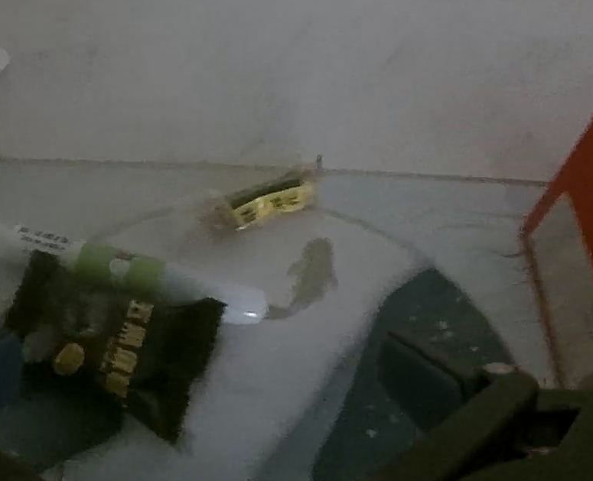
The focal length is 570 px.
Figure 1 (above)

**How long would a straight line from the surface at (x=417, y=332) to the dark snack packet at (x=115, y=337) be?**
12.8 cm

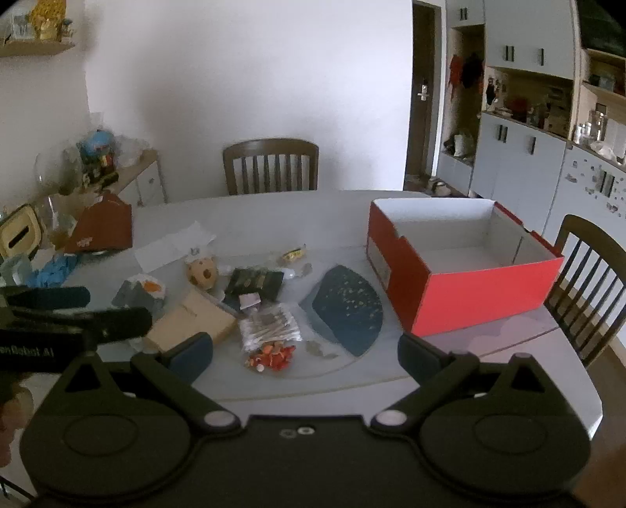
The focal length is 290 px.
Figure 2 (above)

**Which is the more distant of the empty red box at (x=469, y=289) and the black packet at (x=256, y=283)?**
the black packet

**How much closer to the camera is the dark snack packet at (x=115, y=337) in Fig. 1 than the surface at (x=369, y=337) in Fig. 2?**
17.5 cm

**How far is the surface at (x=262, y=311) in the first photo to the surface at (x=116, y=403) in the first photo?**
6.8 cm

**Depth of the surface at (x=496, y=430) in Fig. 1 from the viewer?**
7.8 cm

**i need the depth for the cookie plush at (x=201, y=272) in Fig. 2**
40.1 cm

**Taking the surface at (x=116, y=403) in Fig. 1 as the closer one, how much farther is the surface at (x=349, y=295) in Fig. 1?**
5.1 cm

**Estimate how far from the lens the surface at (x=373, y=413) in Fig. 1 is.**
22.3 cm

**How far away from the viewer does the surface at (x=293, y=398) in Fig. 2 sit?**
29.9 cm

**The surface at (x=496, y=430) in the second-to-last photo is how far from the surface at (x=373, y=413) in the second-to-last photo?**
15.1 cm

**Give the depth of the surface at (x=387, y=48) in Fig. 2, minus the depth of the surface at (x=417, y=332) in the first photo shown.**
84.0 cm

